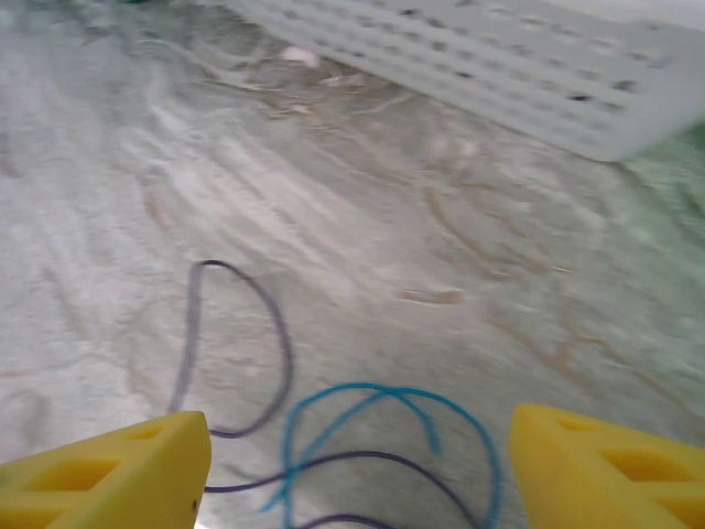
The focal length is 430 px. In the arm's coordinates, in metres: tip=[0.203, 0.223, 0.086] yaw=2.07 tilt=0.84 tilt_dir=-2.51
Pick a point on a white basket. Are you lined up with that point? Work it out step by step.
White basket: at (600, 77)
Where the gripper would land, going straight down: (385, 432)
Error right in the image: about 0.072 m
Error up in the image: about 0.095 m
Image right, in the arm's axes = (cos(yaw), sin(yaw)) = (cos(2.07), sin(2.07)) = (-0.479, 0.878)
Image up, in the arm's axes = (-sin(yaw), cos(yaw)) = (-0.878, -0.479)
Move = error right * image right + error up * image up = 0.072 * (-0.479, 0.878) + 0.095 * (-0.878, -0.479) = (-0.118, 0.018) m
Target = tip + move = (0.203, 0.223) + (-0.118, 0.018) = (0.085, 0.241) m
Distance to move = sqrt((-0.118)^2 + 0.018^2) = 0.119 m
Lined up (within 0.02 m)? 0.119 >= 0.02, so no
